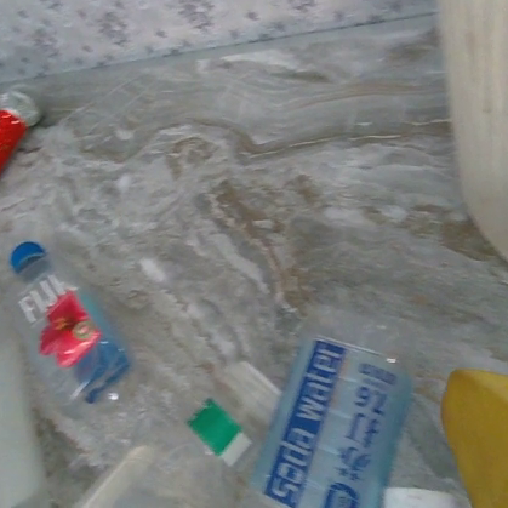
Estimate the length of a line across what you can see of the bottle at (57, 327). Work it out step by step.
Real span ≈ 5.8 cm
Opposite edges: (25, 348), (97, 302)
Apparent span = √((97 − 25)² + (348 − 302)²) = 85 px
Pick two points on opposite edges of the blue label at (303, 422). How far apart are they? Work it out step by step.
Real span ≈ 1.5 cm
Opposite edges: (289, 418), (320, 428)
Apparent span = √((320 − 289)² + (428 − 418)²) = 33 px
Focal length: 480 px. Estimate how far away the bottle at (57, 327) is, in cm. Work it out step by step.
Distance from the camera = focal length × real span / apparent span = 480 × 5.8 / 85 = 32.8 cm
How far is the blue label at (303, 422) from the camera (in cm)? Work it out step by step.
Distance from the camera = focal length × real span / apparent span = 480 × 1.5 / 33 = 21.8 cm
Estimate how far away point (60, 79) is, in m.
0.625
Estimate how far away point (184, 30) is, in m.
0.537
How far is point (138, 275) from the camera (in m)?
0.385
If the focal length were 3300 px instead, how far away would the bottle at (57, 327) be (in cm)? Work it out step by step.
Distance from the camera = focal length × real span / apparent span = 3300 × 5.8 / 85 = 225.2 cm
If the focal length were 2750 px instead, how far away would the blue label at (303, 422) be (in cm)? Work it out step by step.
Distance from the camera = focal length × real span / apparent span = 2750 × 1.5 / 33 = 125.0 cm
